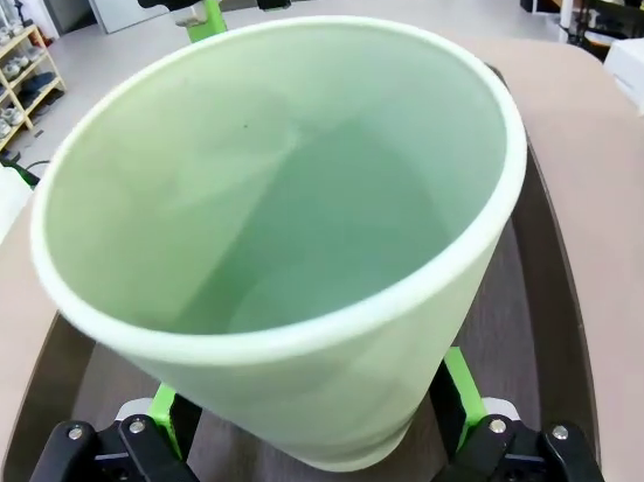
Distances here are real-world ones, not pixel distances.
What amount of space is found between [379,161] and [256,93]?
3.8cm

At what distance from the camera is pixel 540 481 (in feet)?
0.27

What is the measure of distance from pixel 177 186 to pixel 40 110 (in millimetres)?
3235

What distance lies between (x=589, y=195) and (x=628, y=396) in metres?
0.14

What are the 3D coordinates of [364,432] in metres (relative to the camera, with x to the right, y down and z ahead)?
(0.010, 0.045, 0.093)

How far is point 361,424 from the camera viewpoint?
3.35 inches

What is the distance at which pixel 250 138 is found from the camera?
116 mm

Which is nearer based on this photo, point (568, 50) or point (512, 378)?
point (512, 378)

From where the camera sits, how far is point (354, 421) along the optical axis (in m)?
0.08

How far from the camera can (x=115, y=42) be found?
307.1 cm

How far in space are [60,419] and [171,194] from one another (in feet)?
0.60

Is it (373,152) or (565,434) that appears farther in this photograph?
(373,152)

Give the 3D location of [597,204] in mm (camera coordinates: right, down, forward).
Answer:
(183, -23, 240)

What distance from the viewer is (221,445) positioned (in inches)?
7.24

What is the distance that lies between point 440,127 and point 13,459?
254 millimetres

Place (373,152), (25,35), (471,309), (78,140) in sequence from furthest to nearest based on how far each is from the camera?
(25,35), (471,309), (373,152), (78,140)

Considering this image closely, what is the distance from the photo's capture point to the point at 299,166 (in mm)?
123

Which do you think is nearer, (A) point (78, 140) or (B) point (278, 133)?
(A) point (78, 140)

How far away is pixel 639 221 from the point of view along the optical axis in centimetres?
22.4

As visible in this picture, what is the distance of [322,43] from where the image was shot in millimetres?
100

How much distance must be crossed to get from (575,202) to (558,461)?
0.21m

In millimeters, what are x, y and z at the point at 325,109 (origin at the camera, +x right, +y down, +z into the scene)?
(1, -36, 111)

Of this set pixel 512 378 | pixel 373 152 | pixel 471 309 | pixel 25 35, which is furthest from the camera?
pixel 25 35
